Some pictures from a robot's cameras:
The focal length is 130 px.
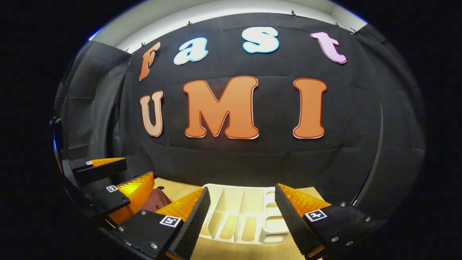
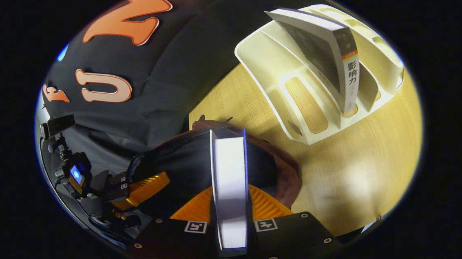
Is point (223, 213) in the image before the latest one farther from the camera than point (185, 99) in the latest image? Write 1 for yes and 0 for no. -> 0
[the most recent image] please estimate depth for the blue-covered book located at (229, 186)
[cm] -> 11.8 centimeters
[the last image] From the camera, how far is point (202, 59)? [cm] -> 40.4 centimeters
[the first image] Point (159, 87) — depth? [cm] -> 61.6 centimeters
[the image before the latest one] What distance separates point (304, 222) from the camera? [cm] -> 5.8 centimeters
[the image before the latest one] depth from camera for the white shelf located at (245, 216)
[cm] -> 43.4 centimeters
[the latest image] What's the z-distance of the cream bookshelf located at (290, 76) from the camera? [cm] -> 31.7 centimeters
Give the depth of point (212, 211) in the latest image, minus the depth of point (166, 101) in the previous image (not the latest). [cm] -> -52.4 centimeters
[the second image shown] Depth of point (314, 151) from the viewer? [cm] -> 25.2 centimeters
